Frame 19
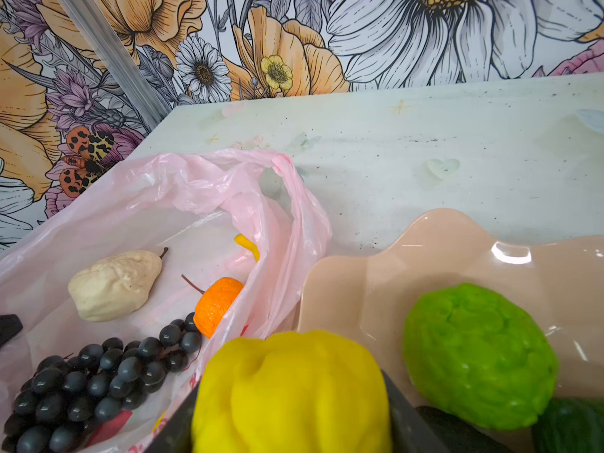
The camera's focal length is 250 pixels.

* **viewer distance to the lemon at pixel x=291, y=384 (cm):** 6
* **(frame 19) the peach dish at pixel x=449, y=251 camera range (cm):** 18
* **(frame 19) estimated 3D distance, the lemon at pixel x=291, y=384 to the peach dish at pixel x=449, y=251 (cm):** 16
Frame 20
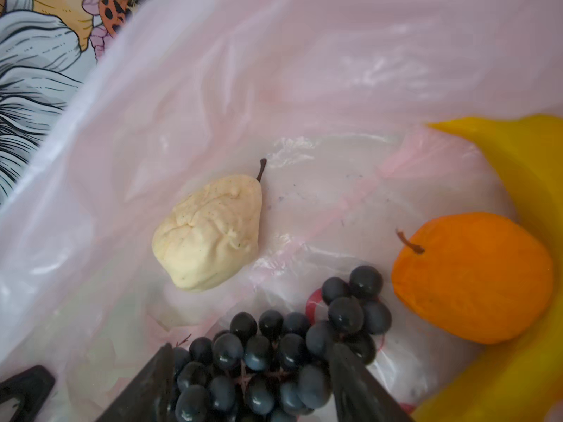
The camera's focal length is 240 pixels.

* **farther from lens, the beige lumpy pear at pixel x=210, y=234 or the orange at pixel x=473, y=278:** beige lumpy pear
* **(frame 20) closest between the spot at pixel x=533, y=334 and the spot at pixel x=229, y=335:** spot at pixel x=533, y=334
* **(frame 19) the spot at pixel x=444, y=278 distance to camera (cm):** 18
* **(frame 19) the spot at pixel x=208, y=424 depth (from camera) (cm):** 6
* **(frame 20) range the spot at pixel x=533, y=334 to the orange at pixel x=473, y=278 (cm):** 3
